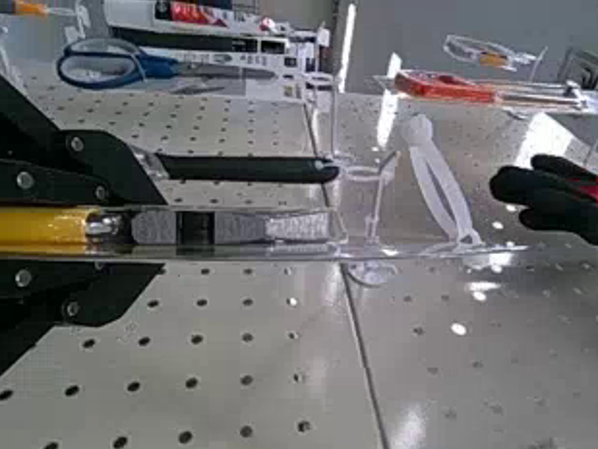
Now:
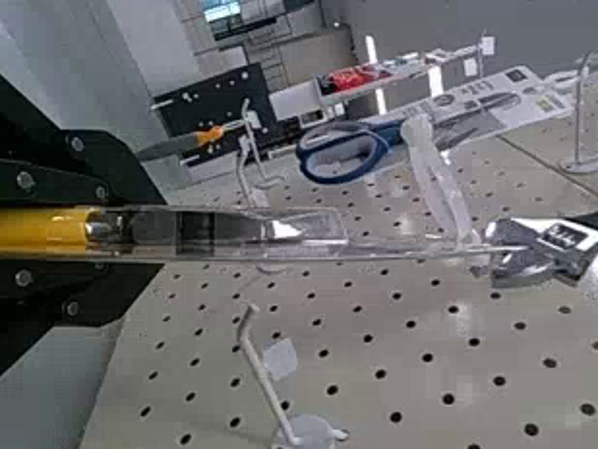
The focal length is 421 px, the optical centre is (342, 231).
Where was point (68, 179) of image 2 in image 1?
on the gripper
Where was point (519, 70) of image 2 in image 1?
[296, 59]
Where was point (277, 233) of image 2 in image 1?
moved
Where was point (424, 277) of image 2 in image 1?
hidden
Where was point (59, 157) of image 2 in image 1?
on the gripper
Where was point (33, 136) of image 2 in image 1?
on the gripper
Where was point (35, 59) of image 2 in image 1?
out of view
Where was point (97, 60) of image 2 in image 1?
out of view
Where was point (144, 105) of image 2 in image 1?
out of view
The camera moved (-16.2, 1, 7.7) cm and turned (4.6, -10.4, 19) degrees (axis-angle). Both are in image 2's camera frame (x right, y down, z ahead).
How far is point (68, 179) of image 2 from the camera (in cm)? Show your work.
In image 1: it moves with the camera, so can't triangulate
Depth by eye ≈ 9.5 cm
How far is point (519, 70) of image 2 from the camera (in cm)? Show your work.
In image 1: (296, 59)
Lens distortion: small
With the camera's turn undone = (296, 59) rotated by (-4.6, 10.4, -19) degrees = (326, 110)
Parallax in x = 326 - 519 = -193 px
Pixels from centre = 326 - 342 = -16 px
Depth = (focal length · move right - pixels from centre · move ahead) / parallax = (421 · (-16.2) - (-16) · 7.7) / (-193) = (-6820.2 - (-123.2)) / (-193) = -6697 / (-193) = 34.7 cm
